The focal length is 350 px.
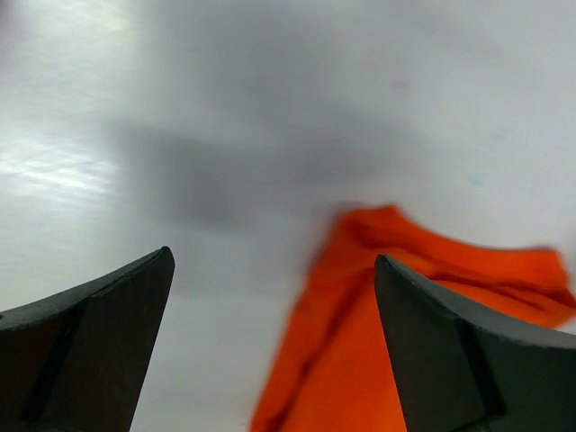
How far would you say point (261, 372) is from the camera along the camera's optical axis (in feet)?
0.824

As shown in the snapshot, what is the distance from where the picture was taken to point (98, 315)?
0.092 m

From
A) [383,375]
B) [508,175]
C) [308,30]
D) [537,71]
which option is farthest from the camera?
[383,375]

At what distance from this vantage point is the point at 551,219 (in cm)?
25.8

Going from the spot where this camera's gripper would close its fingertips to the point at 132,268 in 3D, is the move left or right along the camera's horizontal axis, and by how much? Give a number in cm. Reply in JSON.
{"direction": "left", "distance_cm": 4.6}

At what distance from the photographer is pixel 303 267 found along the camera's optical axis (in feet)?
0.713

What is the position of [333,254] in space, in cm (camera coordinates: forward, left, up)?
(21.8, -2.9, -2.2)

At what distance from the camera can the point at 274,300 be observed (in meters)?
0.223

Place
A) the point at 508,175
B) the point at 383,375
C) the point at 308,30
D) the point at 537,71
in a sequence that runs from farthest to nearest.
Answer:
the point at 383,375 > the point at 508,175 > the point at 537,71 > the point at 308,30

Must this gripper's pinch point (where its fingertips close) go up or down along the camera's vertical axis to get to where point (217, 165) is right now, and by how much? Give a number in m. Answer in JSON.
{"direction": "up", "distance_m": 0.044}

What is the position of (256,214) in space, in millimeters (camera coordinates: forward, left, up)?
(192, 16, 2)

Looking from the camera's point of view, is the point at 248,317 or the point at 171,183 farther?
the point at 248,317

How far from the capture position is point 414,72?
17.7cm

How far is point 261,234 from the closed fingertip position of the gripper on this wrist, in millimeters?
50

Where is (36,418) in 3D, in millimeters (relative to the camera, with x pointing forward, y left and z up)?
(73, 53, -42)

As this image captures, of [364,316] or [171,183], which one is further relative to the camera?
[364,316]

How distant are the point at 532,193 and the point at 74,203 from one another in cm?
28.0

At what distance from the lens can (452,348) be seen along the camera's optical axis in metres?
0.079

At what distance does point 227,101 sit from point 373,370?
0.763 ft

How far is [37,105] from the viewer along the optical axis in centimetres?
14.2

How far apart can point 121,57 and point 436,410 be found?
164 millimetres

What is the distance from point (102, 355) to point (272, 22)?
140 millimetres

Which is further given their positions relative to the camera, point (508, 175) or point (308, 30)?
point (508, 175)

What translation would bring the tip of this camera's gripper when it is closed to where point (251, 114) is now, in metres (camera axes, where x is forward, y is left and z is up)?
(0.017, 0.011, 0.067)

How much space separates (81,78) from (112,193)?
2.03 inches

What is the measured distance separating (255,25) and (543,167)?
0.681 feet

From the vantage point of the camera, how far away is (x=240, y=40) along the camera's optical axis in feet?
0.493
